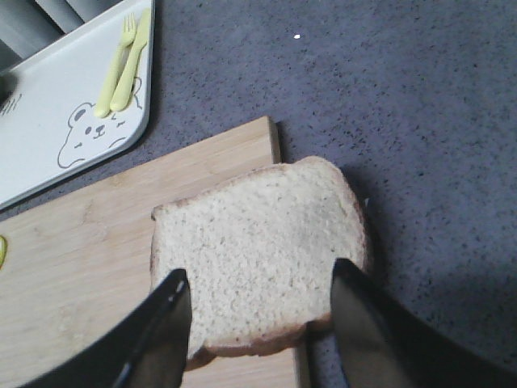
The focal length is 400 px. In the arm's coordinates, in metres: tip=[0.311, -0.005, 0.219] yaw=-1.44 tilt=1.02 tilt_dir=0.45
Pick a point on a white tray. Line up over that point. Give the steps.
White tray: at (51, 139)
Going straight down, the gripper lands at: (370, 358)
Offset right in the picture: about -0.317 m
Offset up in the picture: about 0.258 m
Picture right, in the arm's axes = (cos(yaw), sin(yaw)) = (cos(-1.44), sin(-1.44)) = (0.130, -0.991)
Picture up, in the arm's axes = (-sin(yaw), cos(yaw)) = (0.991, 0.130)
Move = offset right * picture right + offset up * picture up = -0.317 * (0.130, -0.991) + 0.258 * (0.991, 0.130) = (0.214, 0.348) m
Goal = tip + move = (0.311, -0.005) + (0.214, 0.348) = (0.525, 0.343) m
Length of the move = sqrt(0.214^2 + 0.348^2) = 0.409 m
Already lined up (within 0.02 m)? 0.409 >= 0.02, so no
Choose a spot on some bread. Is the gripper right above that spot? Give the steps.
Bread: at (257, 242)
Going straight down, the gripper lands at: (370, 358)
Offset right in the picture: about -0.046 m
Offset up in the picture: about 0.059 m
Picture right, in the arm's axes = (cos(yaw), sin(yaw)) = (cos(-1.44), sin(-1.44)) = (0.130, -0.991)
Picture up, in the arm's axes = (-sin(yaw), cos(yaw)) = (0.991, 0.130)
Move = offset right * picture right + offset up * picture up = -0.046 * (0.130, -0.991) + 0.059 * (0.991, 0.130) = (0.052, 0.053) m
Goal = tip + move = (0.311, -0.005) + (0.052, 0.053) = (0.363, 0.048) m
Length of the move = sqrt(0.052^2 + 0.053^2) = 0.074 m
Lined up (within 0.02 m)? 0.074 >= 0.02, so no
